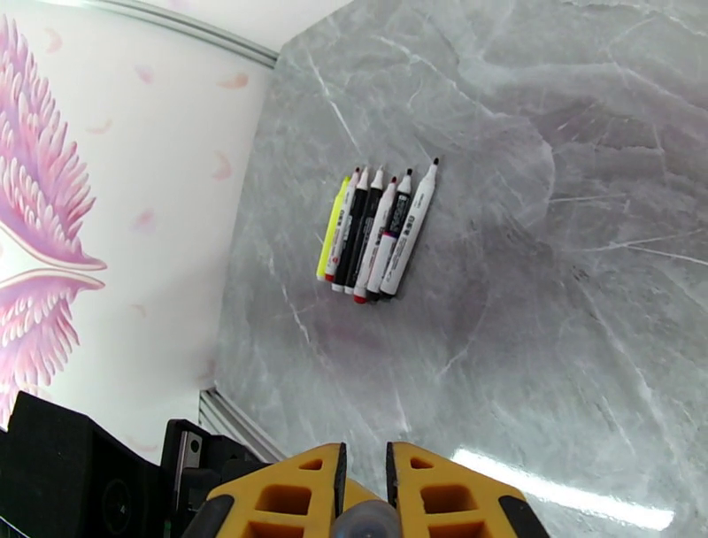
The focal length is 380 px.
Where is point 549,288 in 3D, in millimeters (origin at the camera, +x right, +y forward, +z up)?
(136, 251, -13)

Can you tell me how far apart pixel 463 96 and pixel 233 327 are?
0.507 meters

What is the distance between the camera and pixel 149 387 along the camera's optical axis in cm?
62.5

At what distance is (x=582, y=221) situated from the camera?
0.772ft

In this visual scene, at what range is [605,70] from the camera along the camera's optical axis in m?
0.219

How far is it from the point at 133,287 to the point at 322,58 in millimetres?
523

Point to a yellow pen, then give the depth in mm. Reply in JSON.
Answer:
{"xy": [330, 232], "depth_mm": 422}

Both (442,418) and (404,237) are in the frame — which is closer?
(442,418)

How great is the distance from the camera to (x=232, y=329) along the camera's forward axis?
0.613 m

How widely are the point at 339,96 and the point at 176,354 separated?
55.8cm

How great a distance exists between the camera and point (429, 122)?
354 mm

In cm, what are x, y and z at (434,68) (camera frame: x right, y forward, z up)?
(7.7, 35.7, 22.0)

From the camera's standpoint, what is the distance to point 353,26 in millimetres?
484

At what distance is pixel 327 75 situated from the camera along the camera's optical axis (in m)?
0.511

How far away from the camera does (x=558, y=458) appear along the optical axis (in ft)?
0.717

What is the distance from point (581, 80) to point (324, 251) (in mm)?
324

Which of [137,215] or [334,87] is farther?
[137,215]

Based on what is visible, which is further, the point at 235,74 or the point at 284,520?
the point at 235,74
